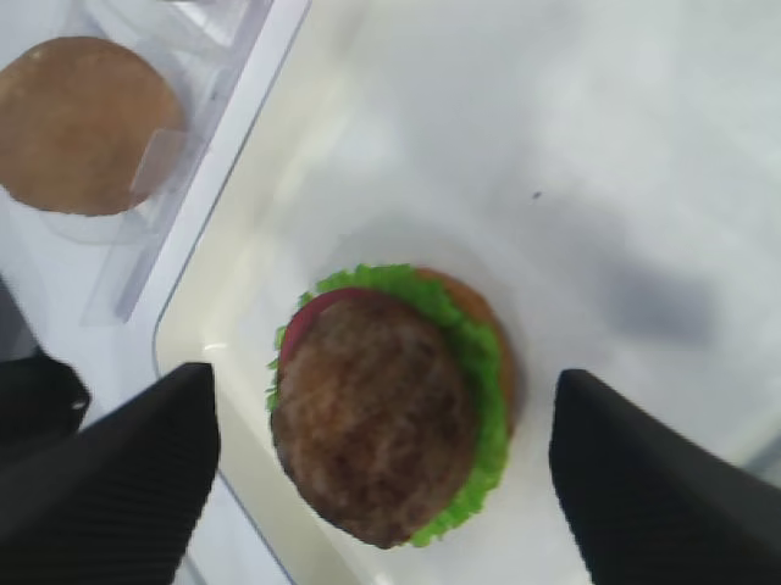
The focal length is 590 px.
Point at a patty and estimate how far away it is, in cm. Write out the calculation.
Location: (375, 417)
Opposite edges: (299, 343), (453, 496)
Size in pixels = √((453 - 299)² + (496 - 343)²) = 217 px
Real size ≈ 8.3 cm
Distance = focal length × real size / size in pixels = 590 × 8.3 / 217 = 22.6 cm
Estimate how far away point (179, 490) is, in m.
0.102
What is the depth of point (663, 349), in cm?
20.3
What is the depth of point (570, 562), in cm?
22.8
